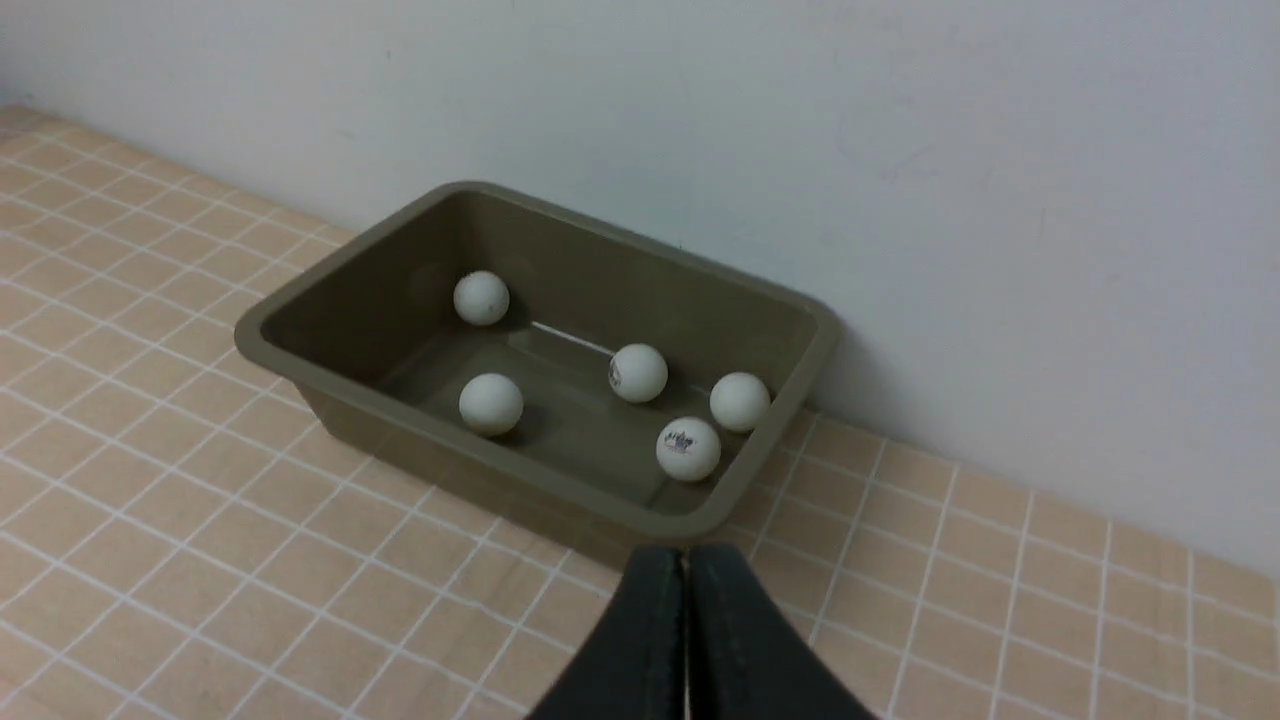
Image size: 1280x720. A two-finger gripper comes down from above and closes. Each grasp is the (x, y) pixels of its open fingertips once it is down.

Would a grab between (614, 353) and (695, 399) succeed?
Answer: No

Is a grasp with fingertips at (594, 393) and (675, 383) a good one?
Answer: No

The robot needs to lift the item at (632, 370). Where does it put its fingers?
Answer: [[597, 385], [675, 398]]

